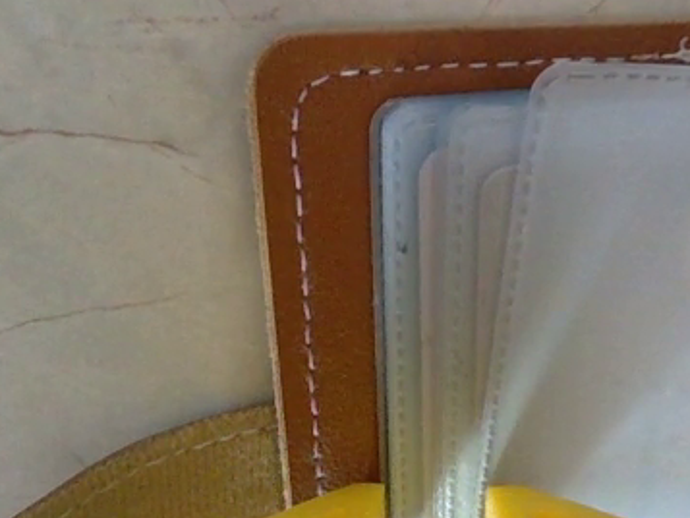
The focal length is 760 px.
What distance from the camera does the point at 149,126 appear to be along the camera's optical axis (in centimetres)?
7.4

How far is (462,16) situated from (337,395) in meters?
0.04

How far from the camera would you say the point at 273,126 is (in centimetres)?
7.4

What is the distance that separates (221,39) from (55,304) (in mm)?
32

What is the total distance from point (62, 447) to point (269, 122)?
44mm

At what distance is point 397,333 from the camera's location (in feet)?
0.27

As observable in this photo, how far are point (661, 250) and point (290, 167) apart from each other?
4.0 cm

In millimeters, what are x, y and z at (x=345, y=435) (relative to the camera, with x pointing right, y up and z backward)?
(0, -20, -87)

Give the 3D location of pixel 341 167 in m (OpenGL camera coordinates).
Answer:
(0.000, 0.009, -0.075)

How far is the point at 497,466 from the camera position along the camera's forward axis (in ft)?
0.29

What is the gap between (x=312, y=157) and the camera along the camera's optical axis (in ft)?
0.24

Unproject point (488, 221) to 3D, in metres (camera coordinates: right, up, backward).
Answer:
(0.015, 0.004, -0.076)

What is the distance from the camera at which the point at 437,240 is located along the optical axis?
0.08 metres

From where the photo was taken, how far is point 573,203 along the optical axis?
0.07 meters

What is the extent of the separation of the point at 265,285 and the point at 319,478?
0.03 meters

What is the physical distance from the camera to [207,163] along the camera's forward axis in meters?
0.08

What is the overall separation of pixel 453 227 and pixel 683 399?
0.121 feet

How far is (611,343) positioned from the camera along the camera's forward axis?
8.3cm
